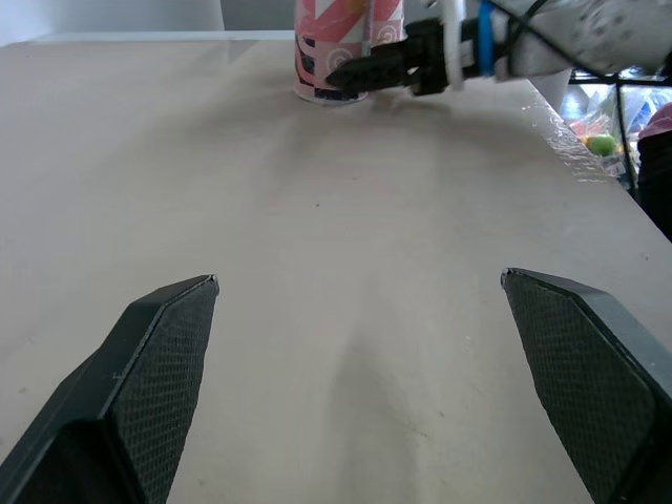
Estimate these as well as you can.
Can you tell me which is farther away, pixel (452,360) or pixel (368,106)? pixel (368,106)
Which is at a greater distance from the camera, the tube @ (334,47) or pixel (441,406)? tube @ (334,47)
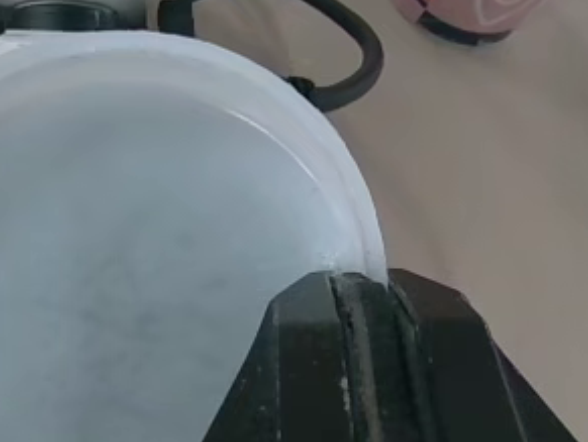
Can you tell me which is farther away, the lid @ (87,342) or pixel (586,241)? pixel (586,241)
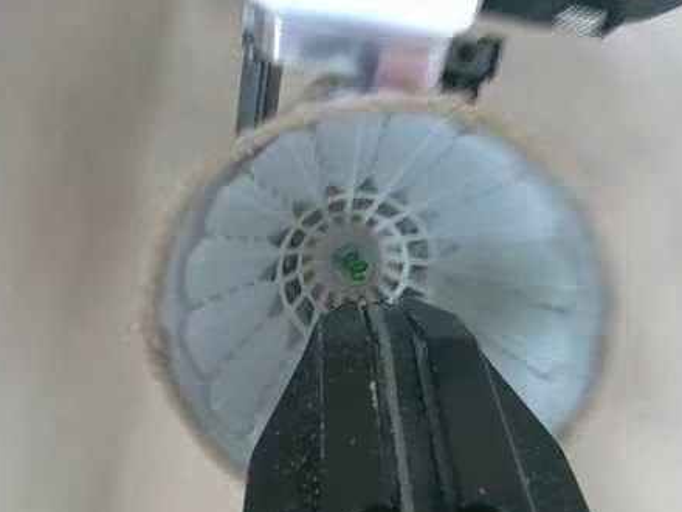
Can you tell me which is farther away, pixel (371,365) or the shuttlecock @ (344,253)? shuttlecock @ (344,253)
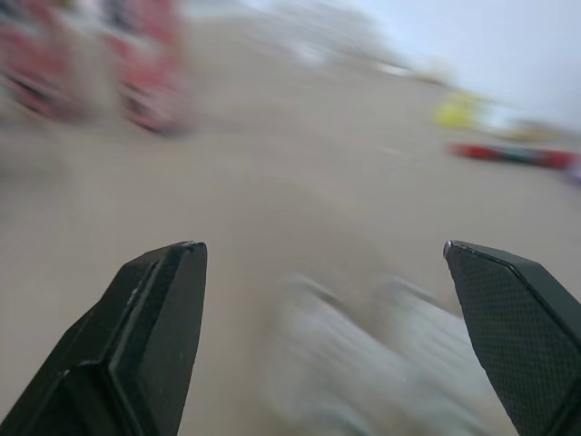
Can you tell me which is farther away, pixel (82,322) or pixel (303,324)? pixel (303,324)
